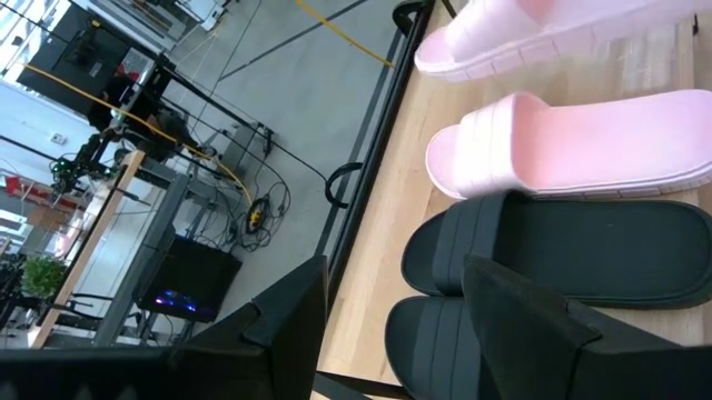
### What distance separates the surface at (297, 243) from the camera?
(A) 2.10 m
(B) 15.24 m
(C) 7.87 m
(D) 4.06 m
(A) 2.10 m

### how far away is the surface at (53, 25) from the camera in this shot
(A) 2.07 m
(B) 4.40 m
(A) 2.07 m

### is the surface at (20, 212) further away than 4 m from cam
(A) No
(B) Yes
(A) No

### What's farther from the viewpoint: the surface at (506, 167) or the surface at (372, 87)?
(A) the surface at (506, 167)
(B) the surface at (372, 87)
(B) the surface at (372, 87)

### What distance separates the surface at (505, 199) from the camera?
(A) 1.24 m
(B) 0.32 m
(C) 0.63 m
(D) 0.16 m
(B) 0.32 m

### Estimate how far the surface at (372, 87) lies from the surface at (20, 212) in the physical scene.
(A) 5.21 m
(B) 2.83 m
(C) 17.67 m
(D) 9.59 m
(B) 2.83 m

